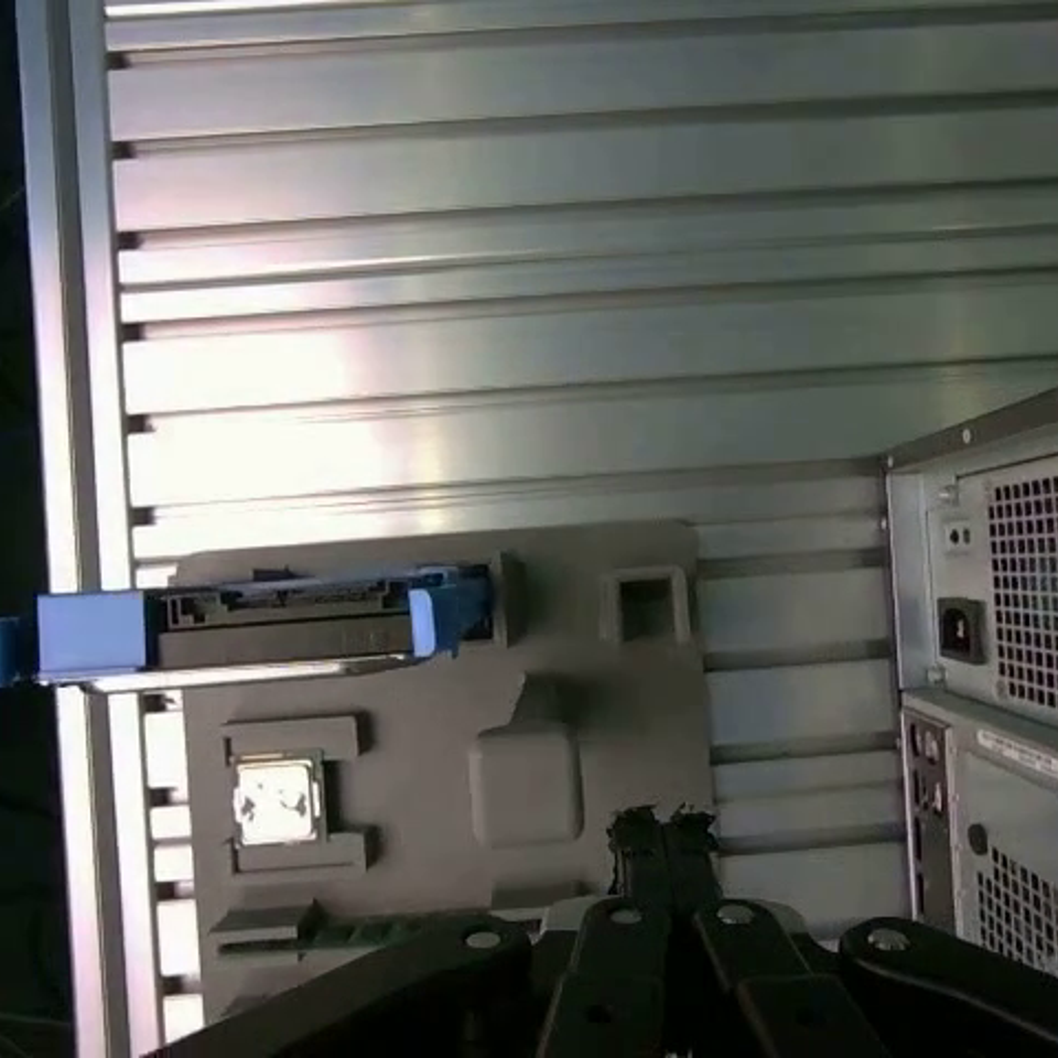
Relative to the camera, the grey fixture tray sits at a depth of 364 mm.
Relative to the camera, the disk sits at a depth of 215 mm.
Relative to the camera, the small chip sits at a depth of 345 mm.
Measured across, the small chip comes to 34 mm.
